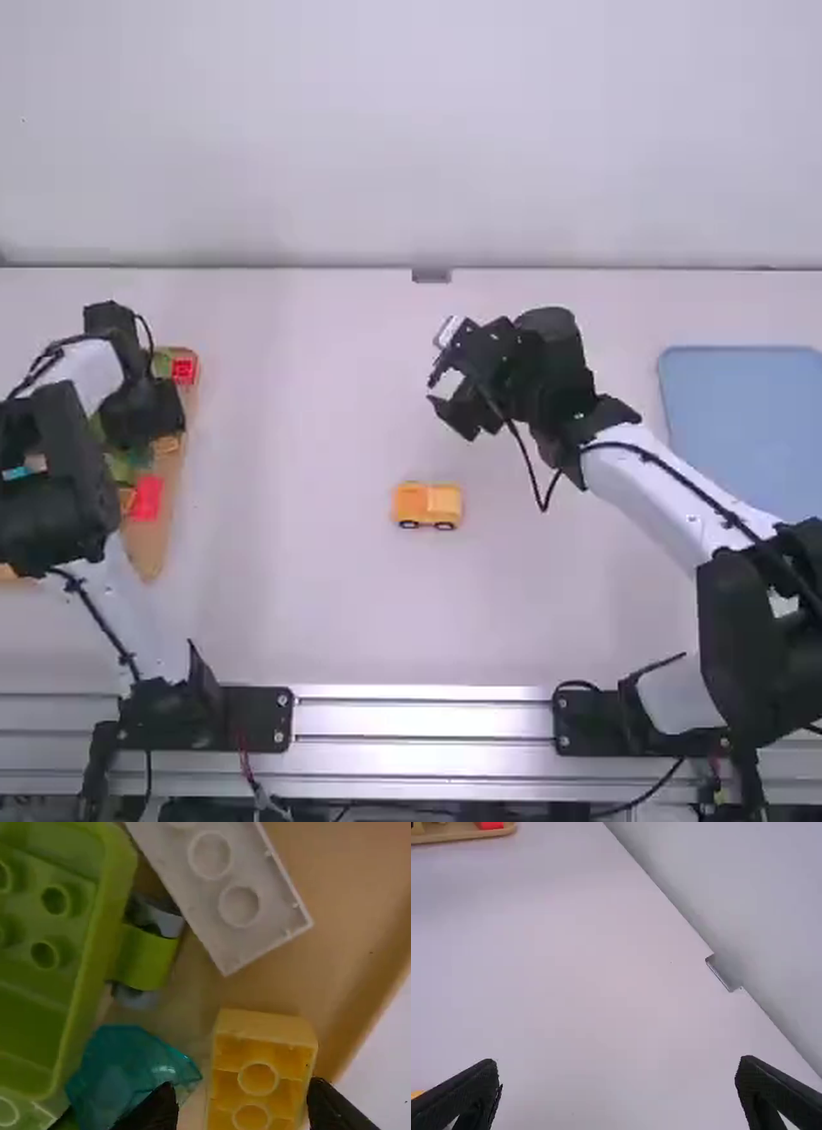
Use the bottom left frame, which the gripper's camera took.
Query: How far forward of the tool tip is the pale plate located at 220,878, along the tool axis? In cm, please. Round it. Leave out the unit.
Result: 2
